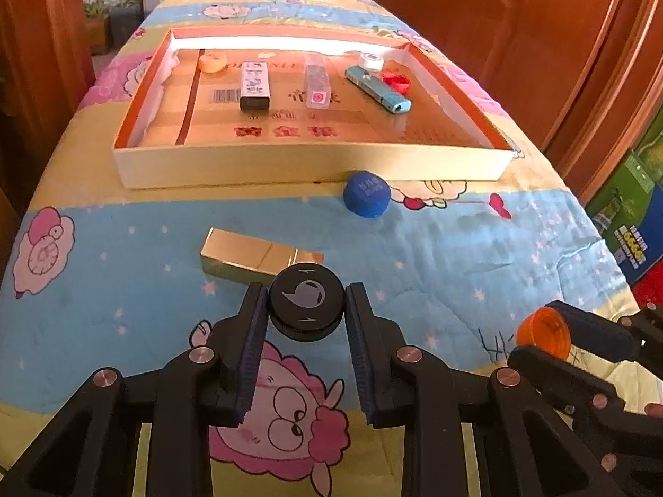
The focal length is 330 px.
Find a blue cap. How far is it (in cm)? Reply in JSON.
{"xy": [365, 192], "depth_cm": 20.2}
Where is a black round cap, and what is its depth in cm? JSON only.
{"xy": [307, 295], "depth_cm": 11.9}
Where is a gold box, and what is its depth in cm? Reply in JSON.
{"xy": [236, 257], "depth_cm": 15.6}
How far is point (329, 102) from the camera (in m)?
0.29
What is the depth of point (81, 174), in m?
0.19
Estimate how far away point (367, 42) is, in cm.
36.8
